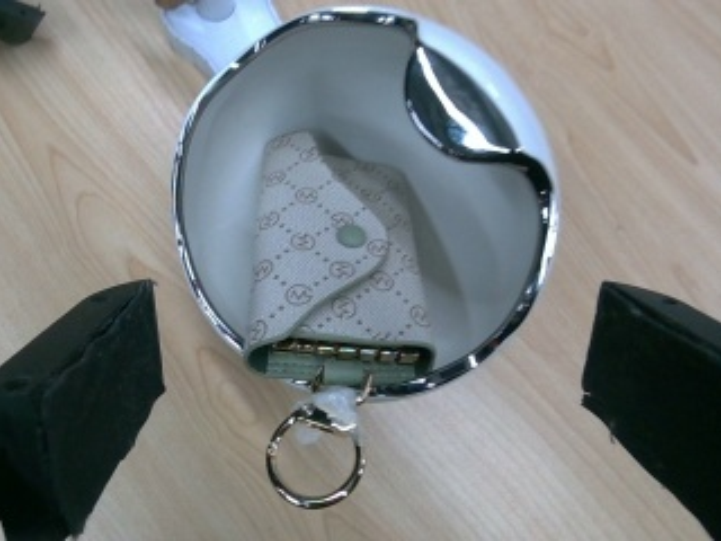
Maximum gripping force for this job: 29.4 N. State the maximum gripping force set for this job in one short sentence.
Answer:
The maximum gripping force is 29.4 N.
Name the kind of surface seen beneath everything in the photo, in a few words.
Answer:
Light wood-grain surface
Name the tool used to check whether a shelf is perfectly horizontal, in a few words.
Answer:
A spirit level
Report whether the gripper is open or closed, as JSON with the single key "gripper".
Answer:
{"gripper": "open"}
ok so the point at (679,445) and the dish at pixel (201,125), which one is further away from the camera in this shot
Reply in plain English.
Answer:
The dish at pixel (201,125) is the farther one.
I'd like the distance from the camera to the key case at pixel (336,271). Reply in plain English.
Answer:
Estimated at 163 millimeters.
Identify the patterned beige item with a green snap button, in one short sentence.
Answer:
It is a key case with a metal ring attached.
